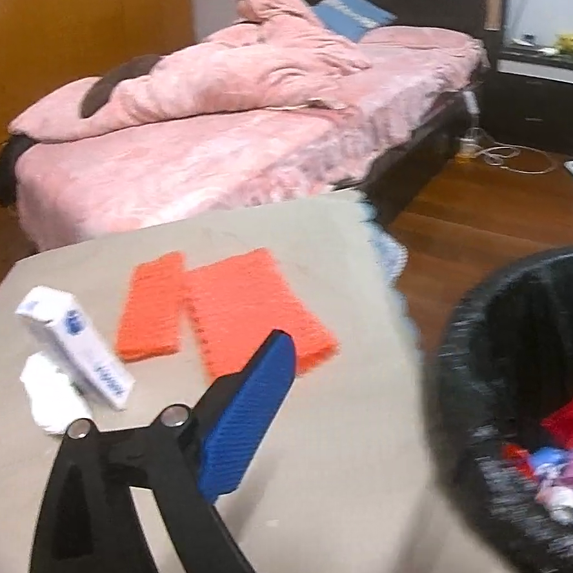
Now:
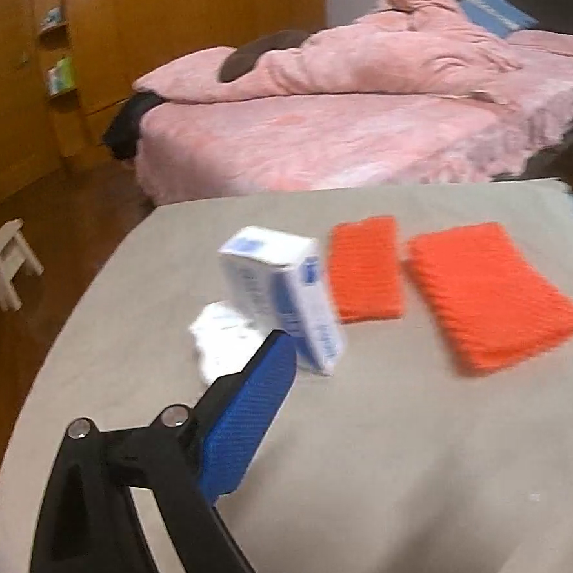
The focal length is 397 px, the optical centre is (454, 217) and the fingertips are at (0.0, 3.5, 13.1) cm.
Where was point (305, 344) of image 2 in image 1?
[93, 385]
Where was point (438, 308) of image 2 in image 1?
[204, 341]
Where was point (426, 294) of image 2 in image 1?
[197, 328]
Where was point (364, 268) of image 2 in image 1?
[153, 306]
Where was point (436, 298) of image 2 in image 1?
[203, 331]
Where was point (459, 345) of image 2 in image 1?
[215, 377]
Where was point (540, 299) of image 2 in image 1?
[290, 324]
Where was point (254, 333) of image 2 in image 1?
[64, 377]
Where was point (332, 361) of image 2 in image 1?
[121, 396]
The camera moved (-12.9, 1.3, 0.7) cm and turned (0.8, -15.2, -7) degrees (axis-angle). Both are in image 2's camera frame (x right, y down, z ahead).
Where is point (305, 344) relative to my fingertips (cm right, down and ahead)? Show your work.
Match in image 1: (93, 385)
Lens distortion: too large to triangulate
Depth ≈ 23.7 cm
Right of the camera ≈ -9.8 cm
Down from the camera ≈ 8.3 cm
Offset = (right, down, depth) − fingertips = (-9.8, 8.3, 23.7) − (0.0, 3.5, 13.1) = (-9.8, 4.8, 10.6) cm
Would the fingertips close on that exact spot? no
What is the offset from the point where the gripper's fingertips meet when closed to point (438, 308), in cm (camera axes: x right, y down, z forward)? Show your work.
Match in image 1: (204, 341)
Lens distortion: too large to triangulate
Depth ≈ 30.4 cm
Right of the camera ≈ -1.3 cm
Down from the camera ≈ 7.1 cm
Offset = (right, down, depth) − fingertips = (-1.3, 7.1, 30.4) − (0.0, 3.5, 13.1) = (-1.3, 3.6, 17.3) cm
Would the fingertips close on that exact spot? no
